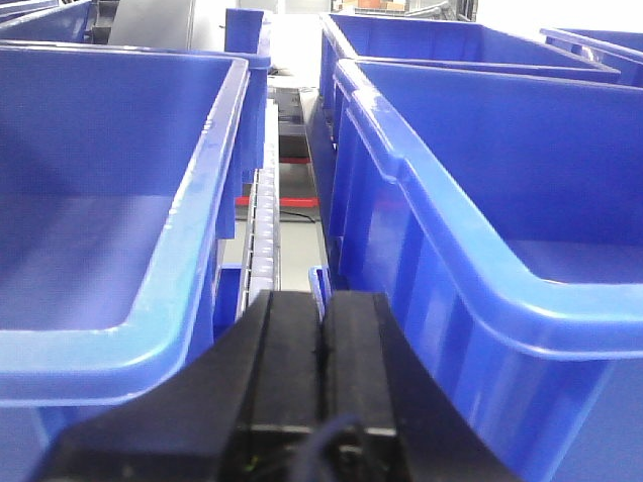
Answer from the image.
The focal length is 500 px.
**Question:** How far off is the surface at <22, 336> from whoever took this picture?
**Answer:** About 14.0 cm

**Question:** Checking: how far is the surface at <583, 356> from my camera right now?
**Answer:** About 15.7 cm

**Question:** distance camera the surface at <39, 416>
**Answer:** About 14.2 cm

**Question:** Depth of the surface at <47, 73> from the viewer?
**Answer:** About 48.3 cm

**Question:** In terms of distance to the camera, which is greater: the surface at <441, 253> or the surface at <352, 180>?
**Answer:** The surface at <352, 180>

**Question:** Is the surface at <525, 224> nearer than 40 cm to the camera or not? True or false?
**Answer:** False

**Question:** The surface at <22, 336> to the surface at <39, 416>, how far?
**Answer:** About 2.3 cm

